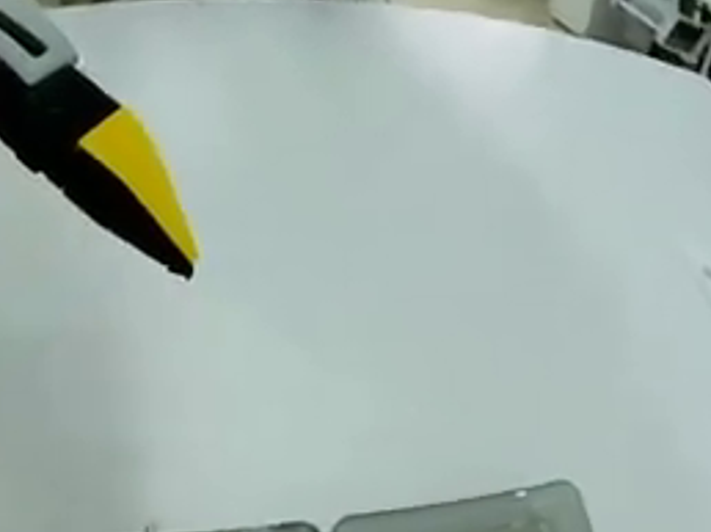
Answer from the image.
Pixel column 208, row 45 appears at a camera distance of 21 inches.
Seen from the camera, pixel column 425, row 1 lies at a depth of 131 inches.
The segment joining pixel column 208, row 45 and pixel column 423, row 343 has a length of 15 inches.
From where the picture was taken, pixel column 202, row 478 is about 9 inches away.
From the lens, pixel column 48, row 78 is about 6 inches away.
